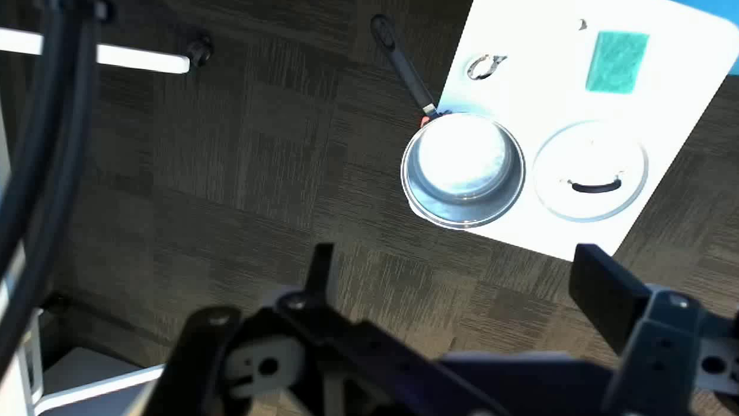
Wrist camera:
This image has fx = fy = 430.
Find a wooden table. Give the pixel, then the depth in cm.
Wooden table not found
At which pixel can you see the floor, and how far away, in cm?
414,304, 166 cm
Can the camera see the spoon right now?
No
What distance separates point 259,211 from point 518,170? Round it.
113 cm
Does this frame include the pot?
Yes
